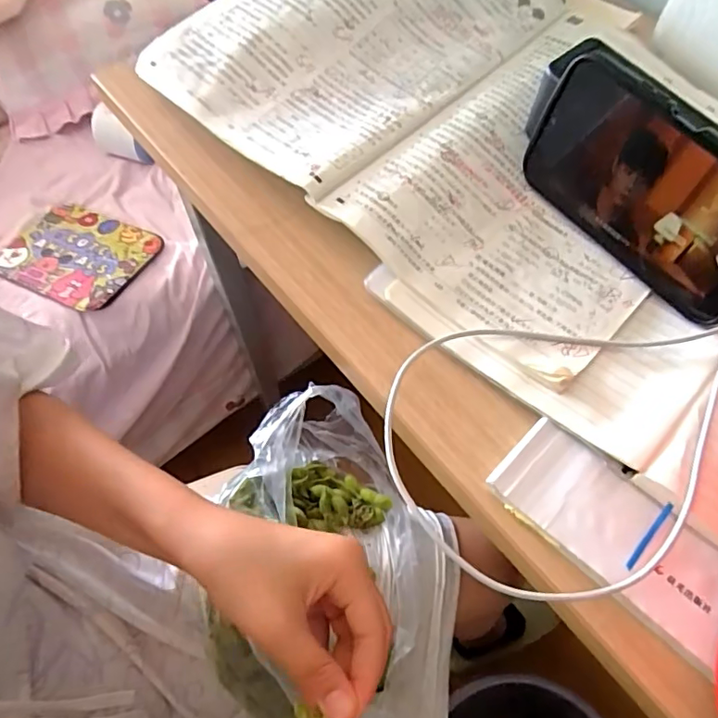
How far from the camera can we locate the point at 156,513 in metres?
0.271

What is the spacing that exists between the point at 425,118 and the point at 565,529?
0.298 metres

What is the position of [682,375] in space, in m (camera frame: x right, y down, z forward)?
(0.187, 0.010, 0.295)

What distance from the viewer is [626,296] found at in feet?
1.076

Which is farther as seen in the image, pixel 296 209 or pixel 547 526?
pixel 296 209

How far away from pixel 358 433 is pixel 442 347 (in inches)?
7.01

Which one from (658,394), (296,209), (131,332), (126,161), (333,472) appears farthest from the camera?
(126,161)

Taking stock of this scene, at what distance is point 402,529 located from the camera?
46.3cm

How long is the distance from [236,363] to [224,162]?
469 mm

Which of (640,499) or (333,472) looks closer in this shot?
(640,499)

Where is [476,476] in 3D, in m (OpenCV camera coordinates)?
(0.066, 0.066, 0.284)

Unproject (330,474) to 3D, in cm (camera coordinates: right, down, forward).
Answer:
(-2.7, 11.6, 51.6)

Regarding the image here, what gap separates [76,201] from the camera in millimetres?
759

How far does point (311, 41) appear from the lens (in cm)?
42.8

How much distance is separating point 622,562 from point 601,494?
0.037 metres

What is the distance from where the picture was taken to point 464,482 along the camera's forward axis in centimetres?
28.7

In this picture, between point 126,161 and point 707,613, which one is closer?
point 707,613

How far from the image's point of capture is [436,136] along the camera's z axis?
1.277 feet

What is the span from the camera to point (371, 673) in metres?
0.240

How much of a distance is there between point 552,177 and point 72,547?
1.509 ft

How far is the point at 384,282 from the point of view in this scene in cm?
34.4

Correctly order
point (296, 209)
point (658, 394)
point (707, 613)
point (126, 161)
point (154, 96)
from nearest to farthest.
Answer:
point (707, 613) < point (658, 394) < point (296, 209) < point (154, 96) < point (126, 161)

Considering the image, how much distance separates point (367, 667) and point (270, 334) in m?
0.609
